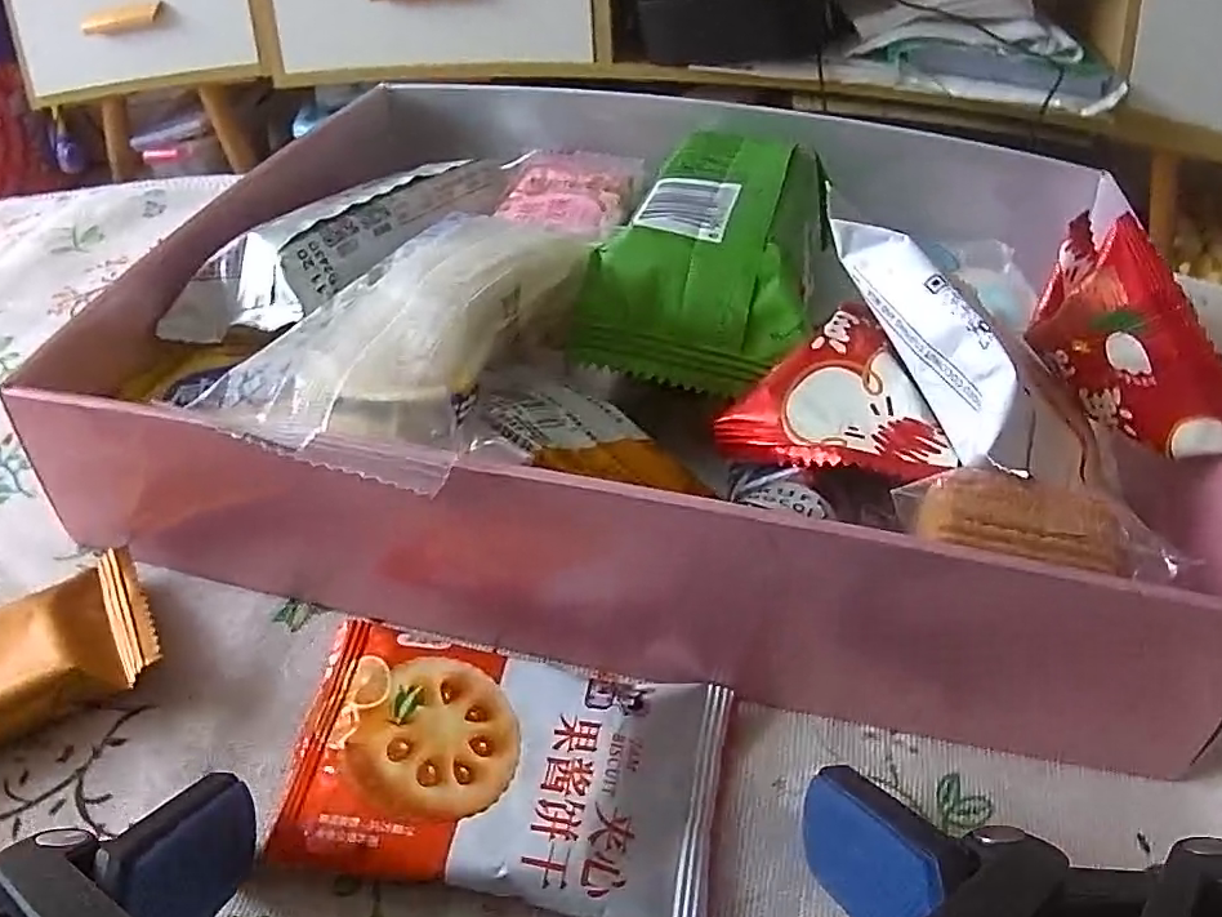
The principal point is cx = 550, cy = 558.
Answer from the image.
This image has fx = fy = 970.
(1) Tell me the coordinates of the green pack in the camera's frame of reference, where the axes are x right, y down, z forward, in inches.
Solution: 1.6, -2.6, 8.0
